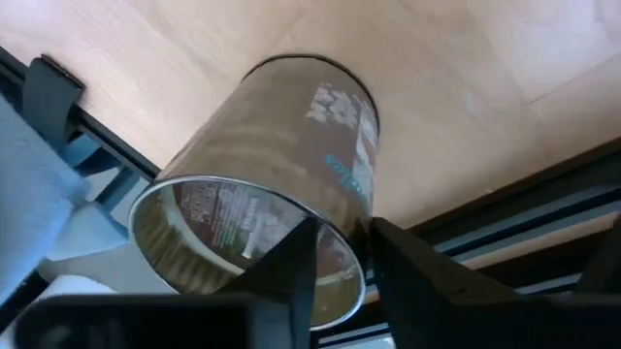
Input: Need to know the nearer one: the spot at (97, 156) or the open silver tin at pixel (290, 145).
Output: open silver tin at pixel (290, 145)
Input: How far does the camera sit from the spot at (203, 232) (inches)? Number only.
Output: 4.9
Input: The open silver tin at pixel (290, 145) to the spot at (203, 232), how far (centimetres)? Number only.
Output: 5.5
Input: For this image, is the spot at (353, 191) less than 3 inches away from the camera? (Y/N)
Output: N
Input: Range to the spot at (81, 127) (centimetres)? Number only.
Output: 20.1
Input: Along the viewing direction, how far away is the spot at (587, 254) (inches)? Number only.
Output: 5.9
